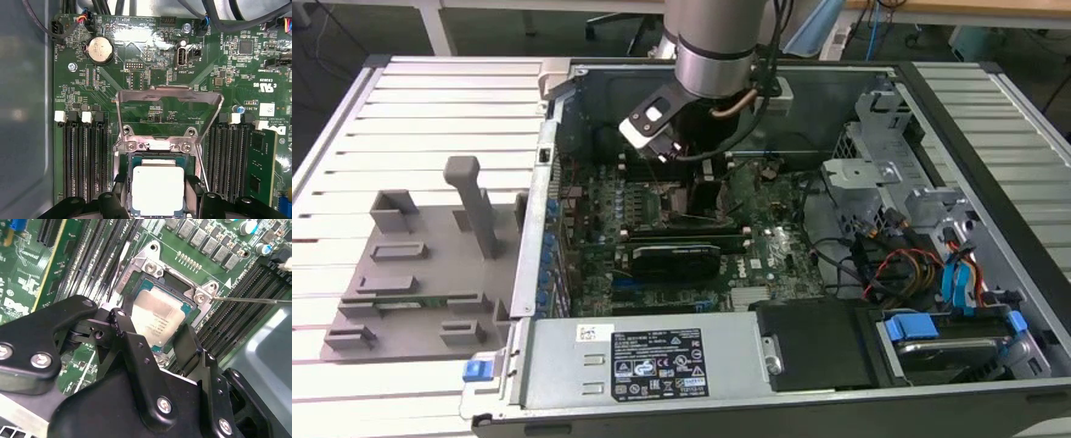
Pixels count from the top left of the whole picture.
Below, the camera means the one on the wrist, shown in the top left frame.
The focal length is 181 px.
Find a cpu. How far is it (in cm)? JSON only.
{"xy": [157, 189], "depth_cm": 14.4}
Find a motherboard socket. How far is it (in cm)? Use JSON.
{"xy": [130, 166], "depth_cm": 15.5}
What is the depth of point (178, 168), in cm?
14.3
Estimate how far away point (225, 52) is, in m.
0.155
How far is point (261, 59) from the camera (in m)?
0.156
